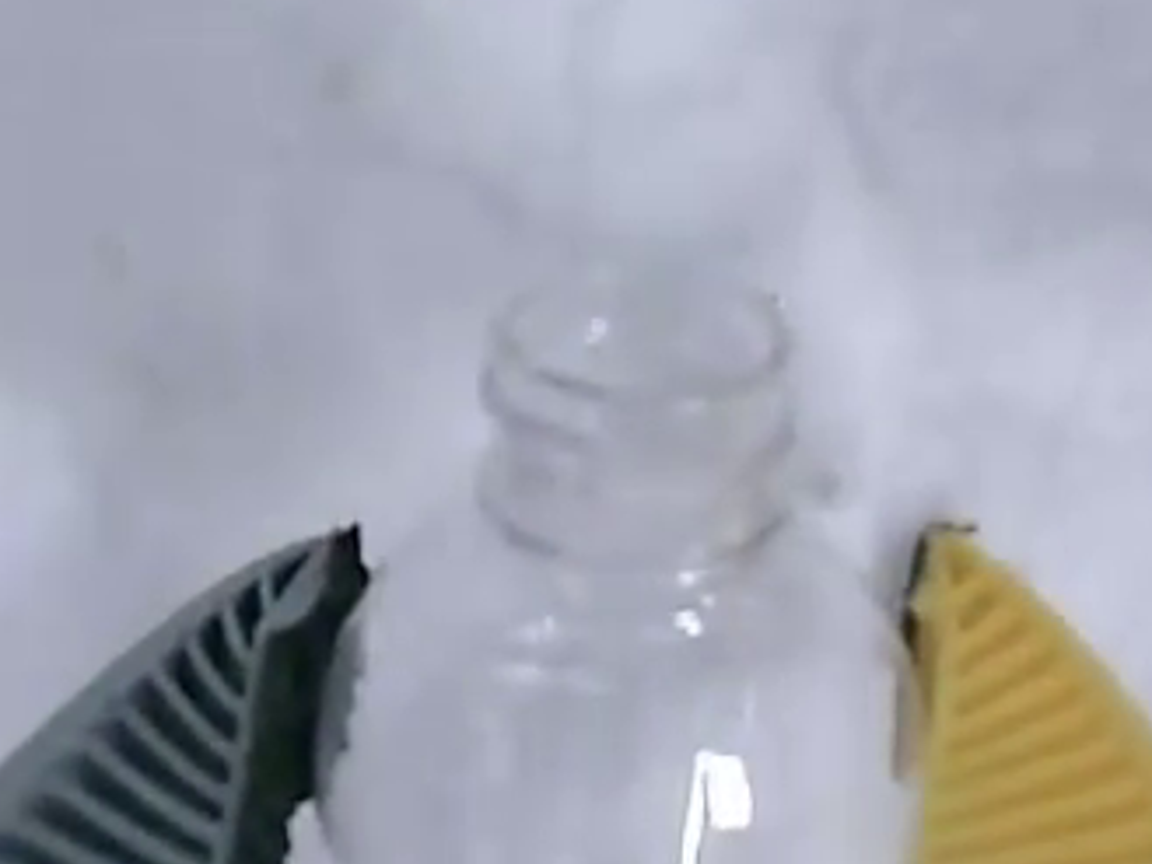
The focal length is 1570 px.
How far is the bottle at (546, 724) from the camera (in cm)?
11.6
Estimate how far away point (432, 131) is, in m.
0.135
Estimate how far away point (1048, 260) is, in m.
0.139
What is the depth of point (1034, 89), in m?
0.135
